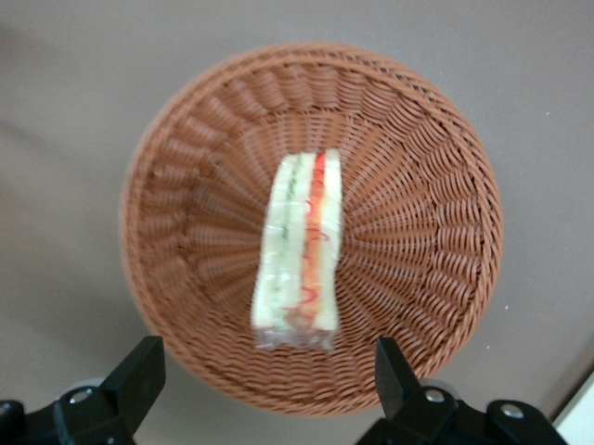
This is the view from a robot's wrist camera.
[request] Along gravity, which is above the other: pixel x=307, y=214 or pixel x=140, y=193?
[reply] pixel x=307, y=214
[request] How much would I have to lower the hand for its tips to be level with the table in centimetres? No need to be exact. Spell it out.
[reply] seventeen centimetres
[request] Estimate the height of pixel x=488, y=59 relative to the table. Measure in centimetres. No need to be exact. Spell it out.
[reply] zero centimetres
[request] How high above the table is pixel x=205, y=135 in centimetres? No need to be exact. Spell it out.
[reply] four centimetres
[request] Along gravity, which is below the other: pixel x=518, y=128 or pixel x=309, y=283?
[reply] pixel x=518, y=128
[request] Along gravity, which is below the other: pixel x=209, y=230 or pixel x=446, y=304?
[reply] pixel x=209, y=230
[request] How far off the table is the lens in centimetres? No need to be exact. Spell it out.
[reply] thirty-two centimetres
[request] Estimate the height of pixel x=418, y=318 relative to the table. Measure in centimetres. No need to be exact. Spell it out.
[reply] three centimetres
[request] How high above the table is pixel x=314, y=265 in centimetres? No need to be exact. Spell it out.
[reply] ten centimetres
